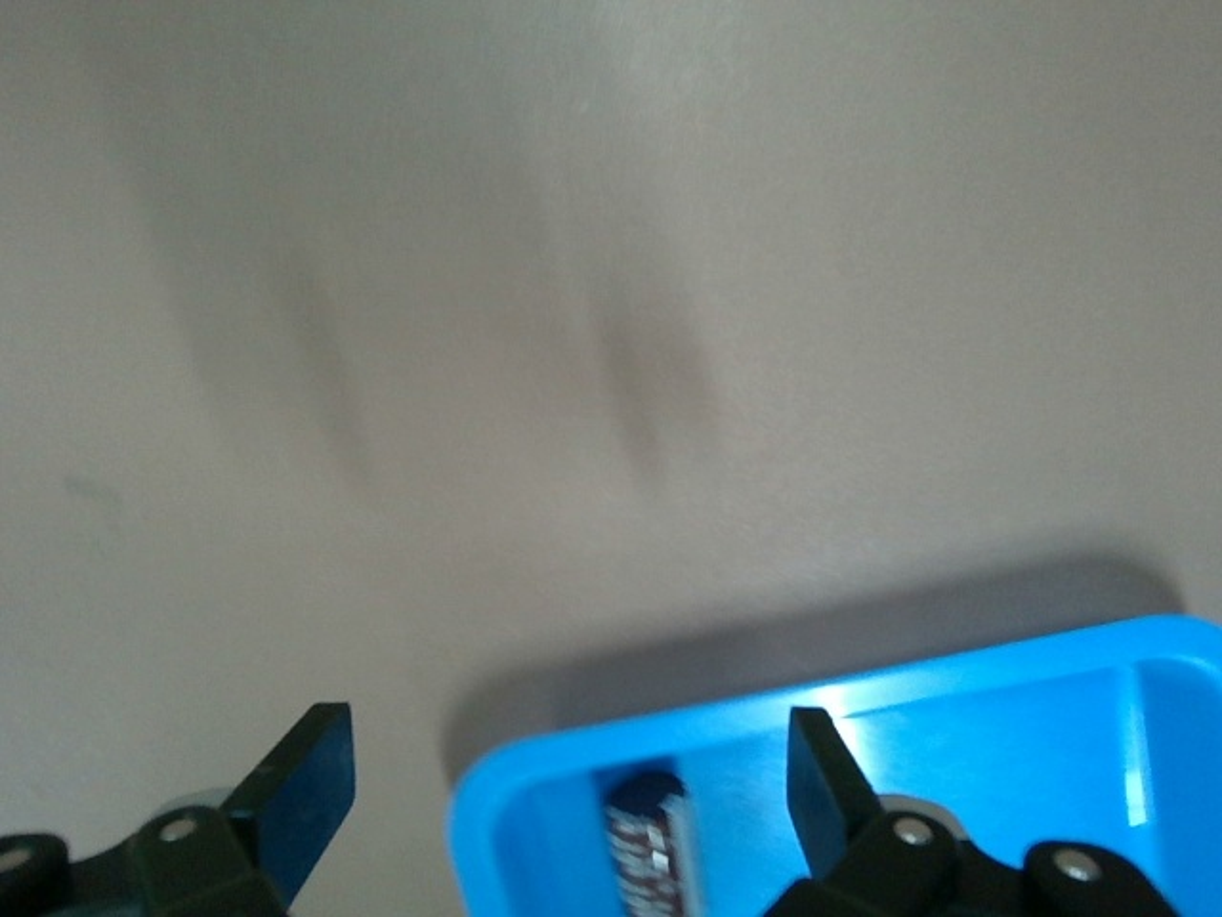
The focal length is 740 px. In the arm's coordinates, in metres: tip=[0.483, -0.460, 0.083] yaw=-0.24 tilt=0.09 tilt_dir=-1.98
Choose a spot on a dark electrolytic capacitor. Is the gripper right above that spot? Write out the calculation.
Dark electrolytic capacitor: at (646, 810)
Spot straight below the gripper: (591, 598)
Gap right in the picture ≈ 0.017 m
Gap up in the picture ≈ -0.066 m
Picture right, in the arm's axes = (cos(yaw), sin(yaw)) = (cos(-0.24), sin(-0.24)) = (0.971, -0.238)
Picture up, in the arm's axes = (-sin(yaw), cos(yaw)) = (0.238, 0.971)
Move = gap right × picture right + gap up × picture up = 0.017 × (0.971, -0.238) + (-0.066) × (0.238, 0.971) = (0.001, -0.068) m
Goal = tip + move = (0.483, -0.460) + (0.001, -0.068) = (0.484, -0.528) m
Length of the move = √(0.001² + (-0.068)²) = 0.068 m
Lined up (within 0.02 m)? 0.068 ≥ 0.02, so no
